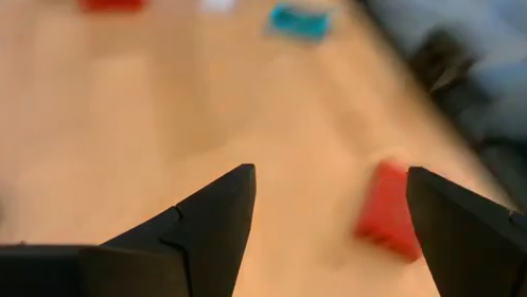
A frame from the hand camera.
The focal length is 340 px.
Should a person facing the camera turn right to look at the red block @ (385, 228)? -> no
If this photo were printed on thin paper and viewed from the front, which side would the red block @ (385, 228) be on, left or right? -> right
